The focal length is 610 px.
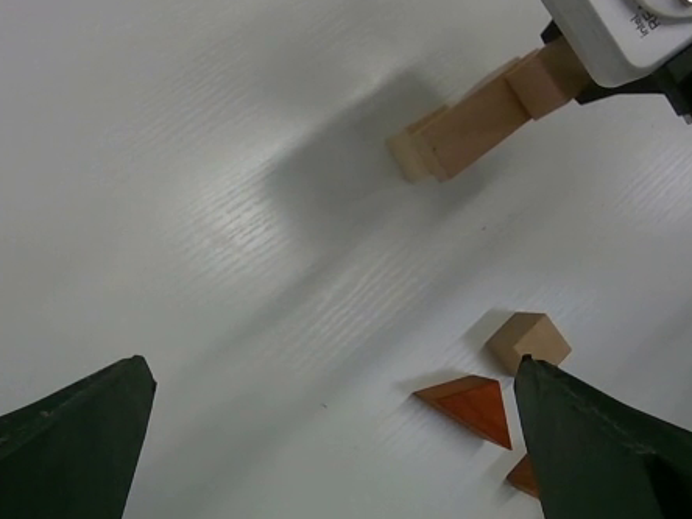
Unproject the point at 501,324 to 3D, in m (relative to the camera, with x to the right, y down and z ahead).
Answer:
(0.096, 0.040, 0.373)

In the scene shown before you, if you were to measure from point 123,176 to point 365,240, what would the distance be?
0.132 metres

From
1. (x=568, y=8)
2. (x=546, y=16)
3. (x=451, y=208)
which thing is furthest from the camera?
(x=546, y=16)

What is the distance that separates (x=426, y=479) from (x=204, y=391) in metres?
0.139

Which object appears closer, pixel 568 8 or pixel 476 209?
pixel 568 8

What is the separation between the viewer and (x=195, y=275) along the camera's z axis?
12.52 inches

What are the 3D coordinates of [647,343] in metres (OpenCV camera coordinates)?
(0.206, 0.057, 0.408)

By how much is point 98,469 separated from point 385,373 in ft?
0.785

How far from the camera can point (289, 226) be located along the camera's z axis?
1.101ft

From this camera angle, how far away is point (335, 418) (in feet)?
1.103

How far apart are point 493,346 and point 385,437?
85 millimetres

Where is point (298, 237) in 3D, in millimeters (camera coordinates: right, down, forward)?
(-26, -12, 337)

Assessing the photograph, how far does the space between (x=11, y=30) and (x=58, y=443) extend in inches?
10.35

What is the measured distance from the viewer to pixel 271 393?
0.326m

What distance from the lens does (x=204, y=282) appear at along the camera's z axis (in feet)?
1.047

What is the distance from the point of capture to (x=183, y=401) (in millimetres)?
312

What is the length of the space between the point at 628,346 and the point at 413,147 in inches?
8.12

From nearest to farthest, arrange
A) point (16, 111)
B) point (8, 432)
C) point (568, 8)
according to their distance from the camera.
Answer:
point (8, 432) → point (568, 8) → point (16, 111)

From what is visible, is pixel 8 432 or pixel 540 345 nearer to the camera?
pixel 8 432

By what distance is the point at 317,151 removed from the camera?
34.3 centimetres

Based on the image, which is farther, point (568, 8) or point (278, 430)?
point (278, 430)

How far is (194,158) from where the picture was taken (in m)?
0.322

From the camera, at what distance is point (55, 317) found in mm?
296
